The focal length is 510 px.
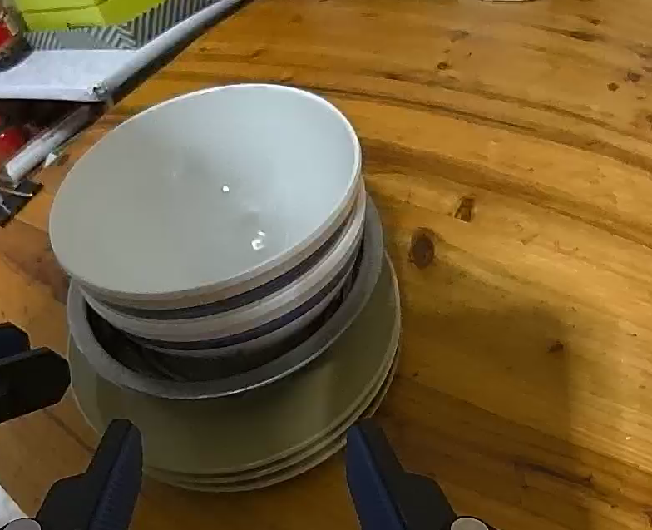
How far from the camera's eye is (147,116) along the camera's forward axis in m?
0.200

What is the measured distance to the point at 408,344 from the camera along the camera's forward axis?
0.228 metres

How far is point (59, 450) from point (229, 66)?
1.183 feet

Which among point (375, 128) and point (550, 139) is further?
point (375, 128)

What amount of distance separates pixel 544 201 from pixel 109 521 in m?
0.268

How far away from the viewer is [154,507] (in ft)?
0.624

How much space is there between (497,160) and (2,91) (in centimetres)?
65.6

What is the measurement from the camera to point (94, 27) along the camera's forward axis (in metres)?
0.543

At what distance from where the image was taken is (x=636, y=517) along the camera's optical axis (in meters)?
0.158

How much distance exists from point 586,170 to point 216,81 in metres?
0.311

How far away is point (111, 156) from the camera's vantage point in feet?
0.626

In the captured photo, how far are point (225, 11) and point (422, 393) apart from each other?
0.604 meters

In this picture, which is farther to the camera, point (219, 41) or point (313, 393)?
point (219, 41)

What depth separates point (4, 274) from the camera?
30.9 cm

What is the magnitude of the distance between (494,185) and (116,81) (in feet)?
1.409

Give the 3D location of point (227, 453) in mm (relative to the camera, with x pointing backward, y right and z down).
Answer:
(-171, -34, 67)

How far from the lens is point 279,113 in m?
0.197

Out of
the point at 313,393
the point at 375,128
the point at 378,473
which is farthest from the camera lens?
the point at 375,128

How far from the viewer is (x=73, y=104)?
100.4 centimetres

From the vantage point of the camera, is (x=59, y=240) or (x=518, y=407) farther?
(x=518, y=407)

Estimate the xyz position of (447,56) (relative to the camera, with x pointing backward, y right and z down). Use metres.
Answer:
(-0.396, 0.106, -0.172)

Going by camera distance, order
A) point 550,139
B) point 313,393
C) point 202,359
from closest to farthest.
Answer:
point 202,359, point 313,393, point 550,139

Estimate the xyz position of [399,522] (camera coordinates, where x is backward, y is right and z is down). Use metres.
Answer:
(-0.082, 0.014, 0.045)
